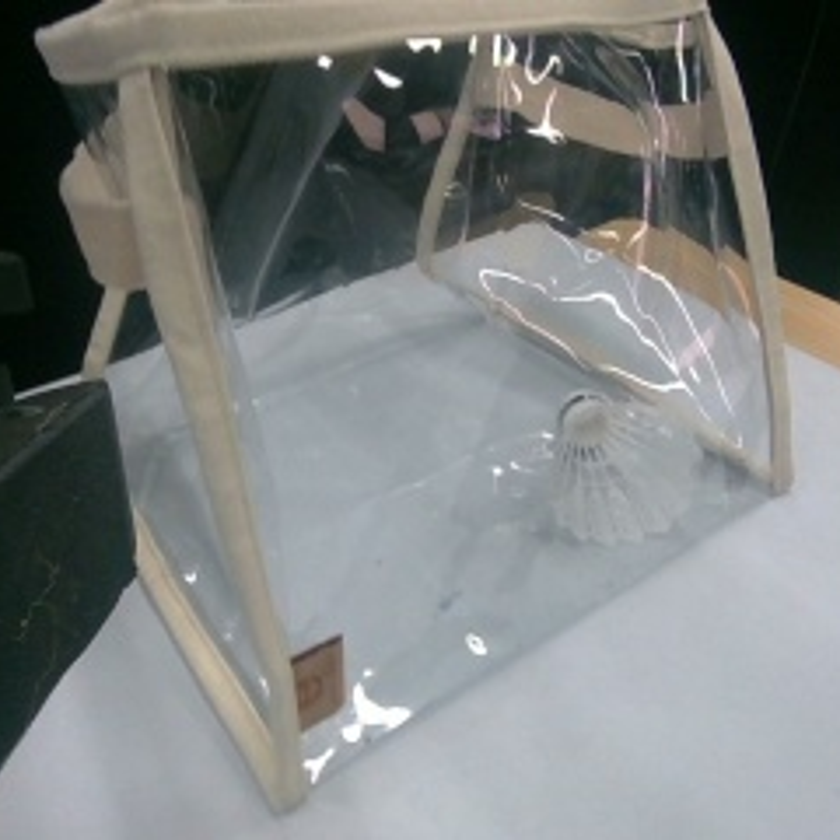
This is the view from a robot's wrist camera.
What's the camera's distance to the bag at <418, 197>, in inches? The bag at <418, 197> is at a depth of 15.6 inches.
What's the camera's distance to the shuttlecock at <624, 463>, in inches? The shuttlecock at <624, 463> is at a depth of 13.9 inches.
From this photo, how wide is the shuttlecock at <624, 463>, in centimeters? The estimated width of the shuttlecock at <624, 463> is 6.2 centimeters.
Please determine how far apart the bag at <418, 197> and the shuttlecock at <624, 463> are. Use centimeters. Measured point to point, the bag at <418, 197> and the shuttlecock at <624, 463> are 17.2 centimeters apart.
